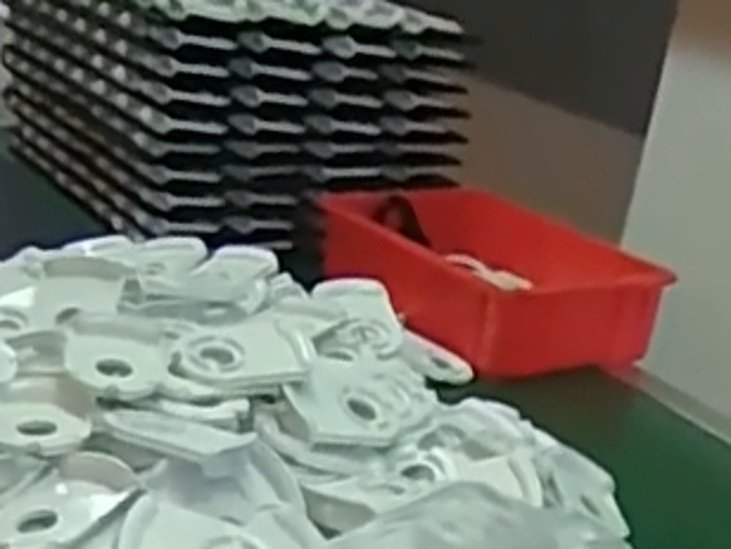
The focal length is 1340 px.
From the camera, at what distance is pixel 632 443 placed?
1319 millimetres

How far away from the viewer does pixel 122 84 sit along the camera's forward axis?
4.392 ft

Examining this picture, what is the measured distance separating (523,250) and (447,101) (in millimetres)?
186

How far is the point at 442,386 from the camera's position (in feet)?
3.775

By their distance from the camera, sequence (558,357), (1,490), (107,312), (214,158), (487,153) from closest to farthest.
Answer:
1. (1,490)
2. (107,312)
3. (558,357)
4. (214,158)
5. (487,153)

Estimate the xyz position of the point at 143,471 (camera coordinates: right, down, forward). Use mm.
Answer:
(-118, 105, 701)

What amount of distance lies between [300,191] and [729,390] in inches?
35.24

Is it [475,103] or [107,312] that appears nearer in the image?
[107,312]

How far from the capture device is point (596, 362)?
123.0 cm

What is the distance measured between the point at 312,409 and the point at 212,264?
0.787ft

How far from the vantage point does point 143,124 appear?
130.5 centimetres

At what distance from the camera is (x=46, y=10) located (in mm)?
1506

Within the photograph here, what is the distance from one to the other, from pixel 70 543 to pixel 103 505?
1.80 inches

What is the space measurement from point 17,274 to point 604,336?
0.532 meters

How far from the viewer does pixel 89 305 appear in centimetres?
89.5

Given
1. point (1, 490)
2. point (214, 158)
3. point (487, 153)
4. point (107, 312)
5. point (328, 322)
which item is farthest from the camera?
point (487, 153)

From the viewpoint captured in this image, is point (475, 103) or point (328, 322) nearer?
point (328, 322)

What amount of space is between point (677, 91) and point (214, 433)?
46.22 inches

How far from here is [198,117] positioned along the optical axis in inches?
51.80

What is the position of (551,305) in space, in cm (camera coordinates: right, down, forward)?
(15.7, 2.7, 115.6)

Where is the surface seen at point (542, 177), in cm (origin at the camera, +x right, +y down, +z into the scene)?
(20.6, -11.3, 161.1)

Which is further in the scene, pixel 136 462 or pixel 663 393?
pixel 663 393

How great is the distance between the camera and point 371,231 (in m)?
1.373
